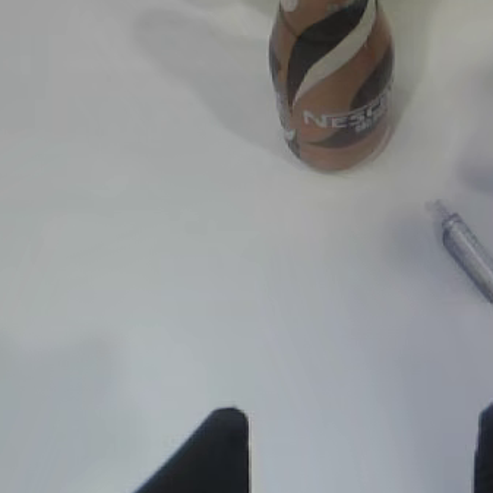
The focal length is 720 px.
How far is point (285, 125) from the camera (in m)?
0.35
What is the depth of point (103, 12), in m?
0.42
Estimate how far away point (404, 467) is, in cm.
34.3
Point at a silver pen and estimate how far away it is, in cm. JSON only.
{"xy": [460, 242], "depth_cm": 36.8}
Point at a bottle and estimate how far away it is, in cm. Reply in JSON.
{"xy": [329, 43], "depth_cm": 28.6}
